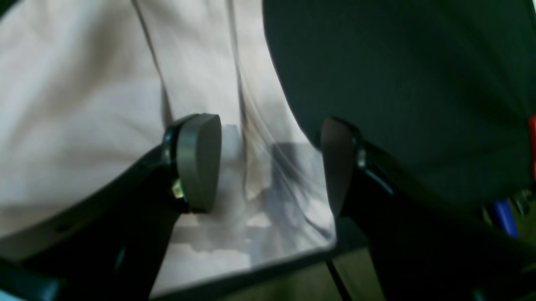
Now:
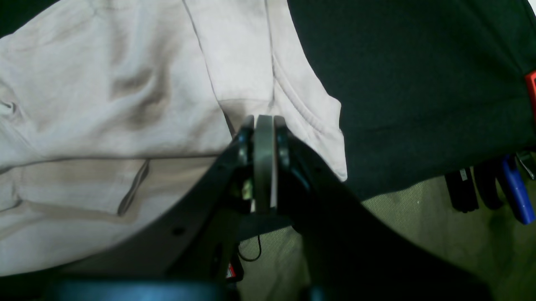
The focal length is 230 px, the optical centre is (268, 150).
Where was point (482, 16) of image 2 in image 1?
[492, 56]
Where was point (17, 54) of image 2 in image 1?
out of view
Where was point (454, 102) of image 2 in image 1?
[455, 148]
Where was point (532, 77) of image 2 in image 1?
[534, 121]
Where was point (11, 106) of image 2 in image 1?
out of view
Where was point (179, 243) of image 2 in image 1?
on the gripper
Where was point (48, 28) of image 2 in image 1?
out of view
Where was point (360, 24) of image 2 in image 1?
[362, 63]
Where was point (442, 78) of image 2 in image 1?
[445, 124]
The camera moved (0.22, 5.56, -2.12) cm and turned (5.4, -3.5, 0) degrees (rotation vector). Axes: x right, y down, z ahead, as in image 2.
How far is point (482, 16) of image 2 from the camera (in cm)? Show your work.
Same point in image 1: (492, 56)
Lens distortion: small
Corrected for the turn = (492, 56) rotated by (-5.4, 3.5, 0) degrees = (513, 75)
Disparity in y = 75 − 16 = 59 px
Pixels from centre = 75 − 150 = -75 px
Depth = (focal length × move down − pixels from centre × move ahead) / disparity = (230 × 5.56 − (-75) × (-2.12)) / 59 = (1278.8 − 159) / 59 = 1119.8 / 59 = 19.0 cm
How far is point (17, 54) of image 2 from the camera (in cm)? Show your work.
Same point in image 1: out of view, so can't triangulate
Estimated depth ≈ 18.2 cm
